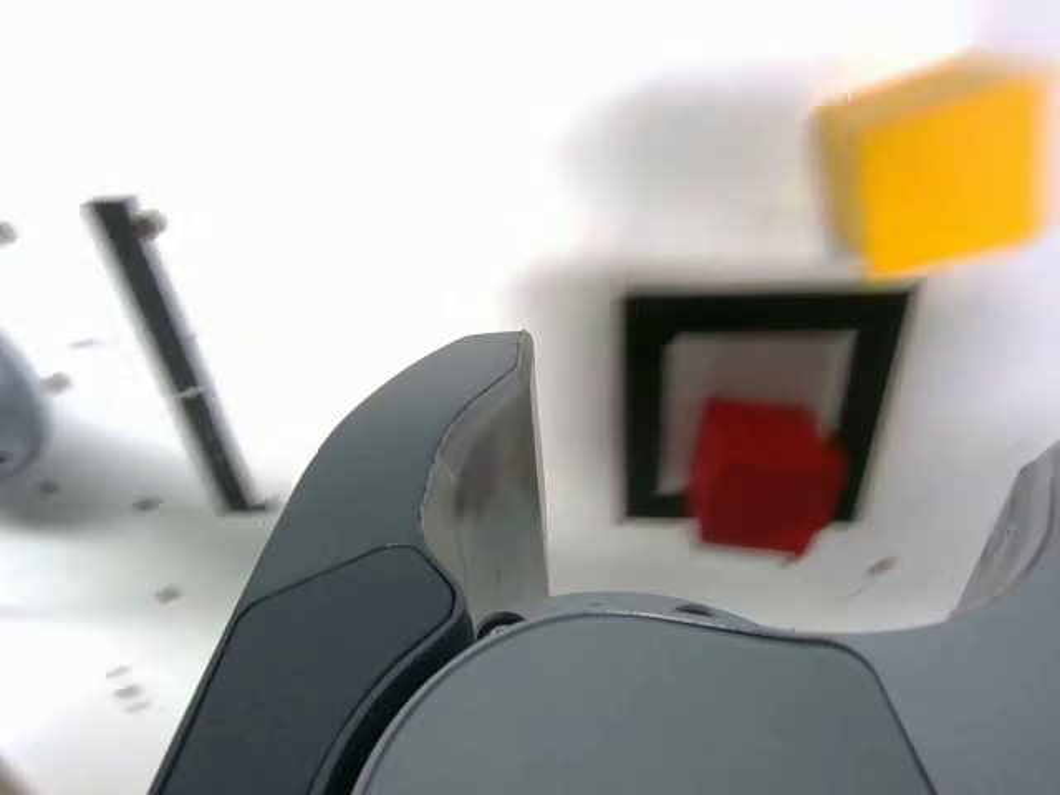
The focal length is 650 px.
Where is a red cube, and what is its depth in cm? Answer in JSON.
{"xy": [767, 479], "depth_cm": 21.1}
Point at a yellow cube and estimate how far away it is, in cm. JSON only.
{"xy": [933, 156], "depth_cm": 15.1}
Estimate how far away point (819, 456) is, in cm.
21.1
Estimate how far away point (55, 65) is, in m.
0.21
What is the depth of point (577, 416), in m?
0.25
